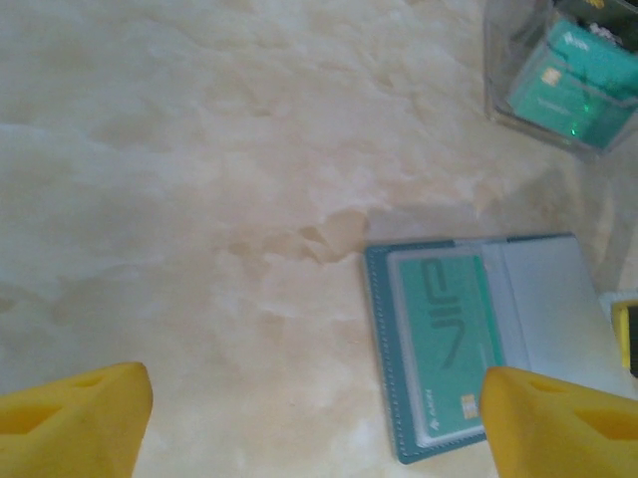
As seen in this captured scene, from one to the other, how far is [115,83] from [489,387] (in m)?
0.199

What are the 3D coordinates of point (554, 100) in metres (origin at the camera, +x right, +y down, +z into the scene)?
(0.162, -0.095, 0.260)

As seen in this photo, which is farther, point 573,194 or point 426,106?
point 573,194

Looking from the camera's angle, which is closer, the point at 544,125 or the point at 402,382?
the point at 402,382

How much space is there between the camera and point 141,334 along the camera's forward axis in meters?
0.161

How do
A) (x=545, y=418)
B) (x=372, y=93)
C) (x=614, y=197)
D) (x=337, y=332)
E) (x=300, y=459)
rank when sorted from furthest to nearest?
(x=614, y=197) → (x=372, y=93) → (x=337, y=332) → (x=300, y=459) → (x=545, y=418)

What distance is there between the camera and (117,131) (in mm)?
180

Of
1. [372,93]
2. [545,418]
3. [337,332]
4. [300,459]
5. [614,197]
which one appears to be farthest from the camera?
[614,197]

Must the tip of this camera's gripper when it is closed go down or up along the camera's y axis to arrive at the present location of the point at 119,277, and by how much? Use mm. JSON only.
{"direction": "up", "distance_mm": 20}

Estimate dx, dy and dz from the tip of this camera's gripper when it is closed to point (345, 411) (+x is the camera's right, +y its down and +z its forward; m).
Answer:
(0.014, 0.044, 0.087)

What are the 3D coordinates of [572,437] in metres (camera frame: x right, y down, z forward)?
(0.042, 0.031, 0.062)

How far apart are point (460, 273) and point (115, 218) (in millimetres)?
173

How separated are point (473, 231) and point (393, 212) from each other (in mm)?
55

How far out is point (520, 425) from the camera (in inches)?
3.05

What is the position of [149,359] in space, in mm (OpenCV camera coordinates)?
(-67, 48, 159)

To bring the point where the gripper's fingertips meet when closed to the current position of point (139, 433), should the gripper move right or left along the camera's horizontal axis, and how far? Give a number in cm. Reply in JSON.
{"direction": "left", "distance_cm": 4.1}

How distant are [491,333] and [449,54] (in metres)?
0.190

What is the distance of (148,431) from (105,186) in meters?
0.104

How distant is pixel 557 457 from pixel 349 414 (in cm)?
12.5

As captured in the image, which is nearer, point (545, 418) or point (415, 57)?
point (545, 418)

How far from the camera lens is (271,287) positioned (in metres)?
0.185

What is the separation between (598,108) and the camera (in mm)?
266

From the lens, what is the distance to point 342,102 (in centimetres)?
22.8

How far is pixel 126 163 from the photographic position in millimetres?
177

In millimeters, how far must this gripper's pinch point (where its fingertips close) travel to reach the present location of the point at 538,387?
48

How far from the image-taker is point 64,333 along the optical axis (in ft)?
0.498

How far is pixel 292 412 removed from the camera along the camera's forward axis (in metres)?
0.173
